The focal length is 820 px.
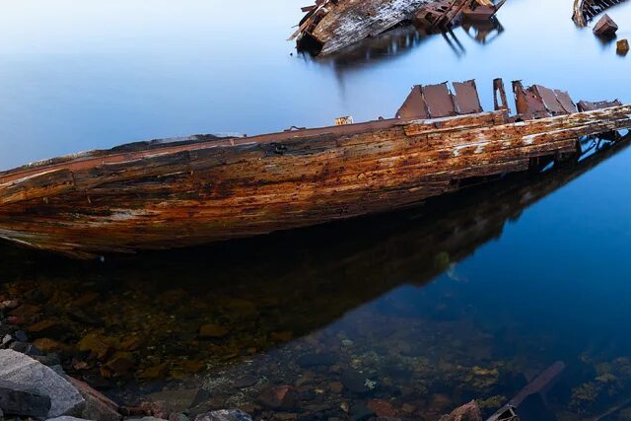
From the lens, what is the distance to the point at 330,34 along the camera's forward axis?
25.3 m

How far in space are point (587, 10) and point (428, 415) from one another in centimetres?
2737

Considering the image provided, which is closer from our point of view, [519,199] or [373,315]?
[373,315]

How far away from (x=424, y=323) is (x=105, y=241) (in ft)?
14.0

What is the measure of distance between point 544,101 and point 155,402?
33.8 feet

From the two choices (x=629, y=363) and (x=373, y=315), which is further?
(x=373, y=315)

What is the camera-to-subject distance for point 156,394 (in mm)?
8620

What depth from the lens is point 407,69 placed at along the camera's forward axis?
23.8 metres

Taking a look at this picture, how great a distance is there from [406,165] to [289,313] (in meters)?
3.38

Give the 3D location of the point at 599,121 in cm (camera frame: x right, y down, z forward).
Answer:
(583, -182, 1592)

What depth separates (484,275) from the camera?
11.3 m

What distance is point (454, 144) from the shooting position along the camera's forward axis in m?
12.9

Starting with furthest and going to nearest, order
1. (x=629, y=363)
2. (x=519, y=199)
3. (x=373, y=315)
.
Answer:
(x=519, y=199) > (x=373, y=315) > (x=629, y=363)

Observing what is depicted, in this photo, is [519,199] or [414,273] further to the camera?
[519,199]

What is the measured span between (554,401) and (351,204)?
5.03 metres

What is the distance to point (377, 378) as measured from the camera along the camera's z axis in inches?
340

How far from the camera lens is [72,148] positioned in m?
18.0

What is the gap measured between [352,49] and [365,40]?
3.37 feet

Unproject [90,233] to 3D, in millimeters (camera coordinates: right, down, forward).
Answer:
(-2739, 276, 11019)

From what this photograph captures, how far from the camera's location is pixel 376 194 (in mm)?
12418

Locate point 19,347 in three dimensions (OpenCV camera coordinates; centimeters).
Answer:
(-308, 146, 956)

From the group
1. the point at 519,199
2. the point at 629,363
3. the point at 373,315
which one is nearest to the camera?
the point at 629,363

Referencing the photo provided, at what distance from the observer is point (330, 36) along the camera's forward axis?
25240 millimetres
